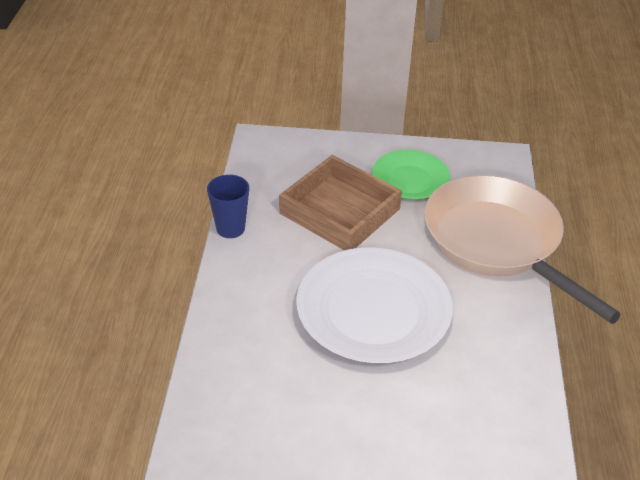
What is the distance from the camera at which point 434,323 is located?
4.587 ft

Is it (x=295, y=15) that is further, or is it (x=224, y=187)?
(x=295, y=15)

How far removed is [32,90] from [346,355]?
2400 mm

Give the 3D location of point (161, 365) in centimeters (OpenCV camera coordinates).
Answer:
(-43.0, 34.0, 239.6)

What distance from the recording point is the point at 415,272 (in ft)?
4.847

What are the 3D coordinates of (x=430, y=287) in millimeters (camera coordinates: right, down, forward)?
(182, 78, 1454)

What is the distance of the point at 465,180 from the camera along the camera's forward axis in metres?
1.617

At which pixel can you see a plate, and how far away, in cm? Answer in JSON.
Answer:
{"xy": [412, 172], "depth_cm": 168.8}

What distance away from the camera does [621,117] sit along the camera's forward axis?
3.288 meters

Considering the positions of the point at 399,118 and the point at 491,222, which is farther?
the point at 399,118

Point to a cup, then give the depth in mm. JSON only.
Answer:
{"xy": [229, 211], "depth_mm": 1495}

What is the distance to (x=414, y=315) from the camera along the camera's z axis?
4.669 feet

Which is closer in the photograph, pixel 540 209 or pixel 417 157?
pixel 540 209

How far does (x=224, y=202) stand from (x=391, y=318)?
338mm

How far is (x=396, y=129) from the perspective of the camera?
281.4 cm

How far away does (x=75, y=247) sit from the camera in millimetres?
2719

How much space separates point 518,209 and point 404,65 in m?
1.141

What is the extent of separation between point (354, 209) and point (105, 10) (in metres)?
2.547

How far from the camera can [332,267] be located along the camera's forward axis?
1480mm
